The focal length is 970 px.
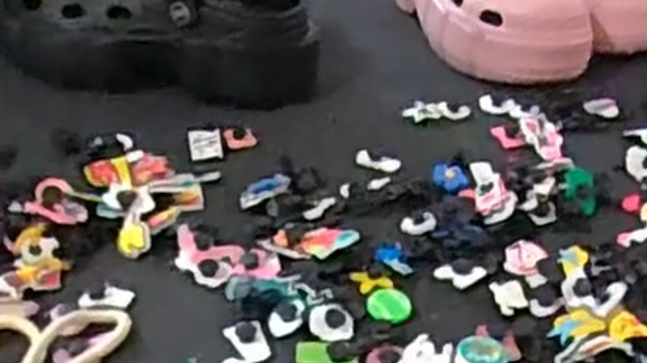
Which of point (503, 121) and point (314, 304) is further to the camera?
point (503, 121)

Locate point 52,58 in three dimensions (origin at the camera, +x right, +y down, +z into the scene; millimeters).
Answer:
(-200, -91, 762)

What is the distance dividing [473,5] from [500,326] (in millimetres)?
341

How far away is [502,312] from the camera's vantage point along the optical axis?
20.84 inches

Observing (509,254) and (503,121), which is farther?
(503,121)

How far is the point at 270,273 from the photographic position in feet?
1.79

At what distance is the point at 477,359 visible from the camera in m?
0.49

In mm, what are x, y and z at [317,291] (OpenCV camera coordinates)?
(-3, 61, 537)

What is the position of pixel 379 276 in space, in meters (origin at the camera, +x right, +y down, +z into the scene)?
(0.033, 0.055, 0.558)

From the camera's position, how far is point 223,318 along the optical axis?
0.53 meters

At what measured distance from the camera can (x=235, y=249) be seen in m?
0.57

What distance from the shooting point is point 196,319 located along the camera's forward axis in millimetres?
527

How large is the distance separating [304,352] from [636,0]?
1.563 feet

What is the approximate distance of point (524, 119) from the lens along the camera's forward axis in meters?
0.71

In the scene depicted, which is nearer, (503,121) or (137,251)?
(137,251)

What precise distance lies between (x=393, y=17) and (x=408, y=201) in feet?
0.97

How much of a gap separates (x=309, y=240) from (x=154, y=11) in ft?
0.83

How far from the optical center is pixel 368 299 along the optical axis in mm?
536

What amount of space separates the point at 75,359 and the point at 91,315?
3.3cm

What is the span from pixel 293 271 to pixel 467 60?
0.32 metres

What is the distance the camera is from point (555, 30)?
0.77 m
